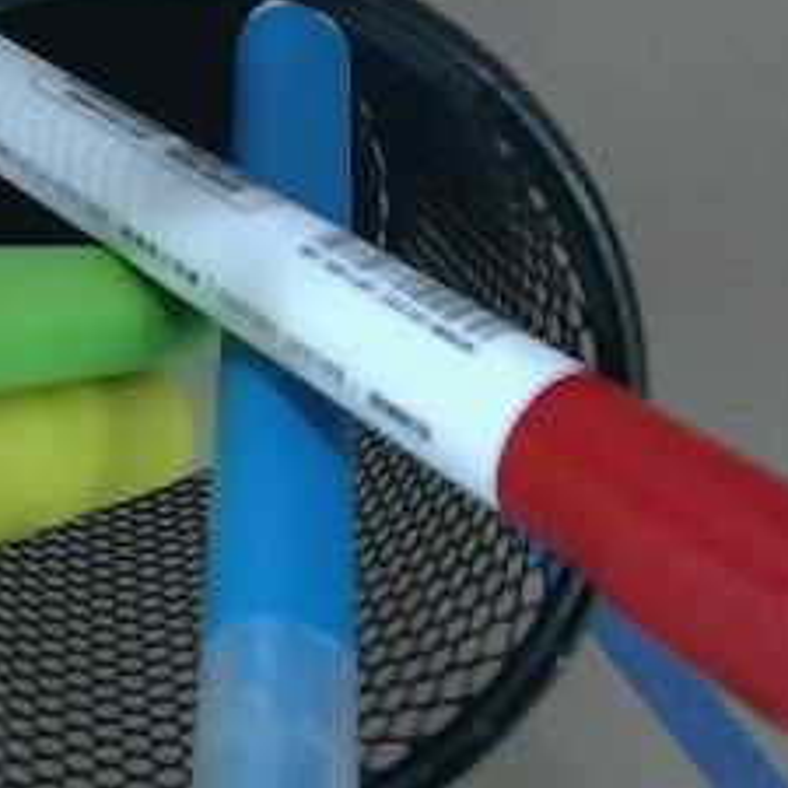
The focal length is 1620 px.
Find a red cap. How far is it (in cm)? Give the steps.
Pixel: (740, 569)
Edges: (652, 631), (748, 464)
Size in pixels = √((748 - 652)² + (631 - 464)²) = 193 px
Physical size ≈ 1.5 cm
Depth = focal length × physical size / size in pixels = 1620 × 1.5 / 193 = 12.6 cm
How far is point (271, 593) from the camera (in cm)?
14.4
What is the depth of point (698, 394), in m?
0.246
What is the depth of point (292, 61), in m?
0.197
